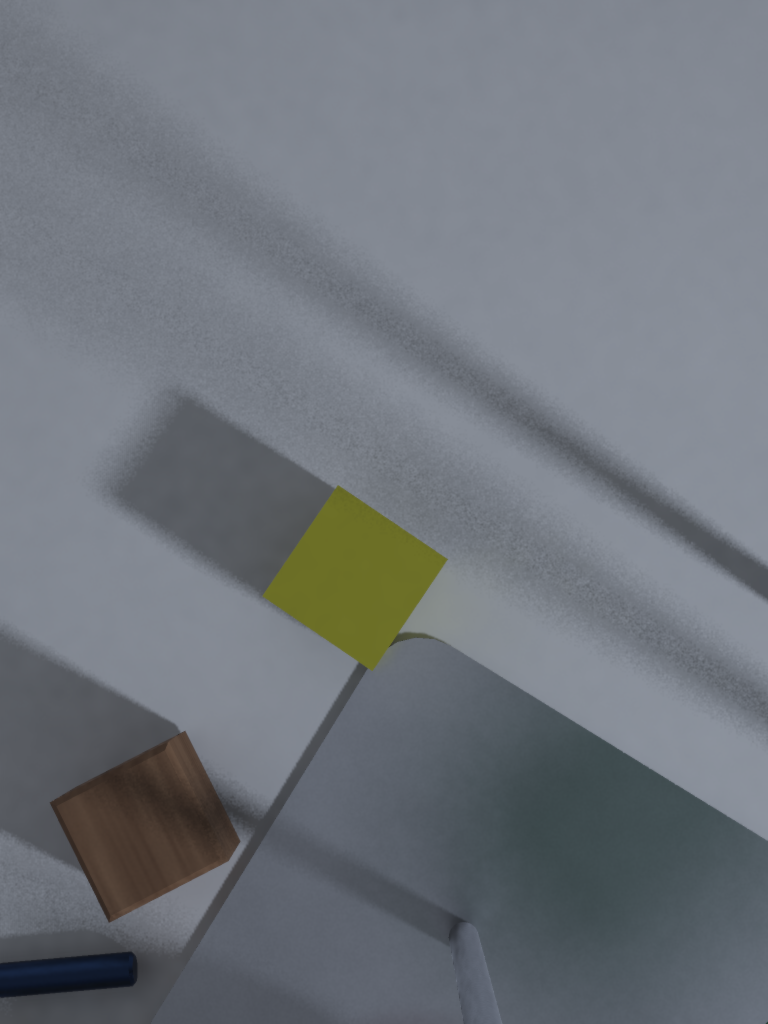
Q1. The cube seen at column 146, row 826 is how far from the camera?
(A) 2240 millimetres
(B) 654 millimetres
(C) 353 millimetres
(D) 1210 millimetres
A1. C

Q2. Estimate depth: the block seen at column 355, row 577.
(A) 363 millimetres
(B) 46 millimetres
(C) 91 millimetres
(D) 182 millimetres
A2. A

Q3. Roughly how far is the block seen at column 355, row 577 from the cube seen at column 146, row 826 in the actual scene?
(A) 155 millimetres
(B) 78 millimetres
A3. B

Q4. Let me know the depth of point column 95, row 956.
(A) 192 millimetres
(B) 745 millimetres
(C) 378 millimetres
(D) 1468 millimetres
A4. C

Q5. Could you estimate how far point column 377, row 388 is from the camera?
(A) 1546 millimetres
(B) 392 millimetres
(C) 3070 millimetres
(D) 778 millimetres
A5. B

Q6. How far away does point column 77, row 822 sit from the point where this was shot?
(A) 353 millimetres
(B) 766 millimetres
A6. A

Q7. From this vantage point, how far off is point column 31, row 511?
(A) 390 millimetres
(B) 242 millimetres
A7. A

